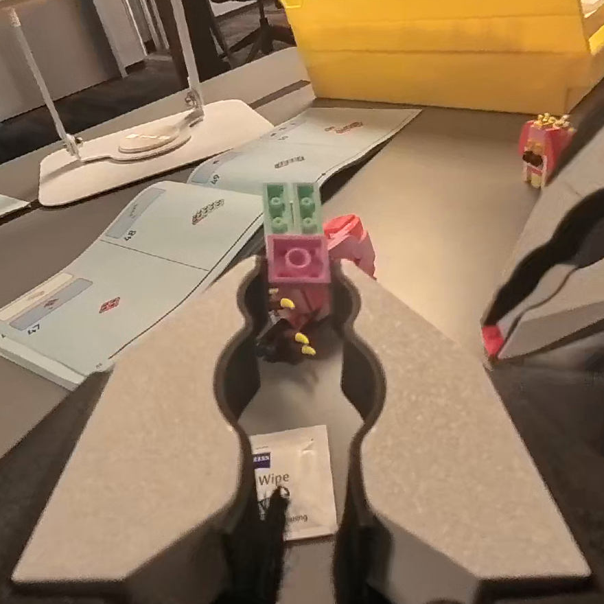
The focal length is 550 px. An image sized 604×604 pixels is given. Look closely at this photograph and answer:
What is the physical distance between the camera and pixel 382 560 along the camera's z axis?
70mm

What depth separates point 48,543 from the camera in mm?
66

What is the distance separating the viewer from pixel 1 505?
0.234 feet

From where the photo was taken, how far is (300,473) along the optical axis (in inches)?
8.41

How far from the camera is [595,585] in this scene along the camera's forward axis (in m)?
0.062

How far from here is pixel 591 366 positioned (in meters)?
0.232
